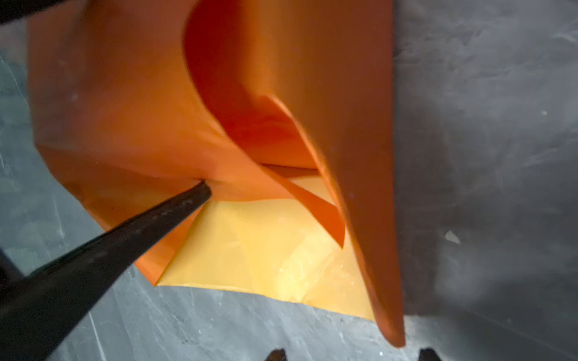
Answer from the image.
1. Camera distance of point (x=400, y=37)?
Point (x=400, y=37) sits 0.120 m from the camera.
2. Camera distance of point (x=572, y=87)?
Point (x=572, y=87) sits 0.080 m from the camera.
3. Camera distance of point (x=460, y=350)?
Point (x=460, y=350) sits 0.100 m from the camera.
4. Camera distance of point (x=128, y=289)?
Point (x=128, y=289) sits 0.261 m from the camera.
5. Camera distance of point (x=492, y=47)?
Point (x=492, y=47) sits 0.097 m from the camera.
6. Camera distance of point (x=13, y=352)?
Point (x=13, y=352) sits 0.086 m from the camera.
